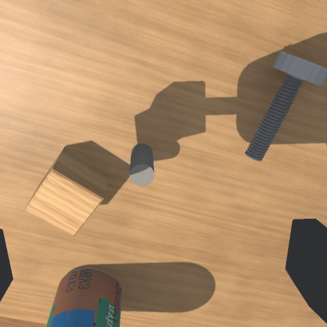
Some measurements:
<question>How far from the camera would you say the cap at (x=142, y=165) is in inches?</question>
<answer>From the viewpoint of this photo, the cap at (x=142, y=165) is 7.1 inches away.</answer>
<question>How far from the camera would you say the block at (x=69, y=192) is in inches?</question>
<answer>From the viewpoint of this photo, the block at (x=69, y=192) is 7.2 inches away.</answer>
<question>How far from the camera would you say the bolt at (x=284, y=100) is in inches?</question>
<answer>From the viewpoint of this photo, the bolt at (x=284, y=100) is 7.2 inches away.</answer>
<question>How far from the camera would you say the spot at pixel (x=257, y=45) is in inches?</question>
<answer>From the viewpoint of this photo, the spot at pixel (x=257, y=45) is 7.4 inches away.</answer>
